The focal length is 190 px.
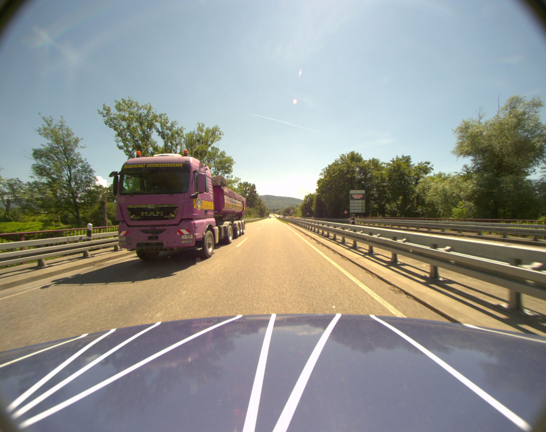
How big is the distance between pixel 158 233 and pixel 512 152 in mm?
35272

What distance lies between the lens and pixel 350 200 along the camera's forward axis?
138 feet

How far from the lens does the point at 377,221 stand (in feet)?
88.6

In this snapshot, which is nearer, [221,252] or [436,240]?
[221,252]

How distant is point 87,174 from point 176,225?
53.9 metres

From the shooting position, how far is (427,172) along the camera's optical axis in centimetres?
3007

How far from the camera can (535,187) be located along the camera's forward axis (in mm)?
18917

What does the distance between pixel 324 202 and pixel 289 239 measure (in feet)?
174

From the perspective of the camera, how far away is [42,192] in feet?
122

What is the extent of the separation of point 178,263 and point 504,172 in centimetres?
3629

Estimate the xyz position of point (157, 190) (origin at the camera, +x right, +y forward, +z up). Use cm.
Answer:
(-438, 719, 103)

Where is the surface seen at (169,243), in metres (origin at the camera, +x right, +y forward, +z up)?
(-3.20, 5.87, -0.78)

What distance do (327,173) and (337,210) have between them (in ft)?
35.2

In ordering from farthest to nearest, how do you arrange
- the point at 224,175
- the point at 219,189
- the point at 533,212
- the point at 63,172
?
the point at 224,175 > the point at 63,172 > the point at 533,212 > the point at 219,189

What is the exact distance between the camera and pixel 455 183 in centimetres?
2331

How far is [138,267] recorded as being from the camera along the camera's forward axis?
661cm

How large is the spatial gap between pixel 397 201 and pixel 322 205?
31.9 m

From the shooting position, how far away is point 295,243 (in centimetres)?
1156

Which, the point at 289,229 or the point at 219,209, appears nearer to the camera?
the point at 219,209

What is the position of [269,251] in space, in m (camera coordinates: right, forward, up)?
(-0.19, 8.79, -1.53)

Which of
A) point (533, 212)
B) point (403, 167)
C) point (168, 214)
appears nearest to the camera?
point (168, 214)

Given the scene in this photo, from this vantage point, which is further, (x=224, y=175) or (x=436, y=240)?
(x=224, y=175)

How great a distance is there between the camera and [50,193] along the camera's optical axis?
35.0 m
